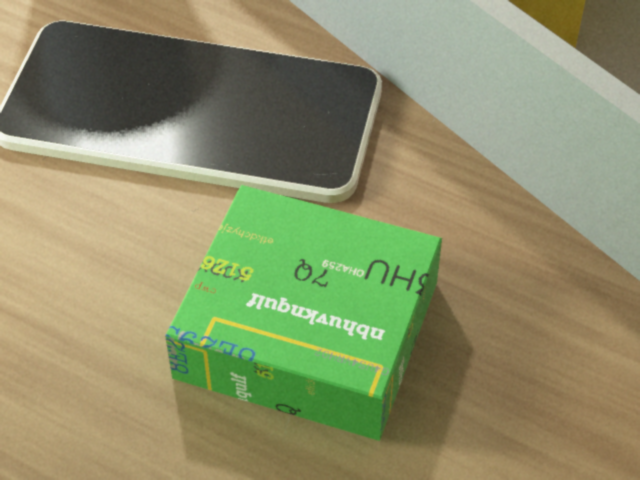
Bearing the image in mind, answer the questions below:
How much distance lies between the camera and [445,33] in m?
0.540

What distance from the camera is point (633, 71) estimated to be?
59.3 cm

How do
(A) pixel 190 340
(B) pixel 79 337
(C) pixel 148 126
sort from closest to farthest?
(A) pixel 190 340, (B) pixel 79 337, (C) pixel 148 126

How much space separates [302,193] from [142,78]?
0.311 feet

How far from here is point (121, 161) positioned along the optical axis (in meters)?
0.556

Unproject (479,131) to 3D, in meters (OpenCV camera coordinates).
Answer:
(0.067, -0.046, 0.559)

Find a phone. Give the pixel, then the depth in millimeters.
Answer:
(193, 110), 571 millimeters

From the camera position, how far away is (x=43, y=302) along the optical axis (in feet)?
1.700

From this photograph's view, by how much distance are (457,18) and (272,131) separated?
0.093 meters

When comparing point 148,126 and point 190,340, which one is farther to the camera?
point 148,126

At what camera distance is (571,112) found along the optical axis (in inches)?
19.78

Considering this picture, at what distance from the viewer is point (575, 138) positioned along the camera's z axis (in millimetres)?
509

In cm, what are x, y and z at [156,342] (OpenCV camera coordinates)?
(-6.2, 3.9, 50.7)

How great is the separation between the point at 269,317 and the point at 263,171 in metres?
0.091

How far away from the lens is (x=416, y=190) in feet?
1.817

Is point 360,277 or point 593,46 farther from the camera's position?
point 593,46

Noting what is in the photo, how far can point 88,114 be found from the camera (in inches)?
22.42

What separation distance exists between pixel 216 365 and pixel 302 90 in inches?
6.00
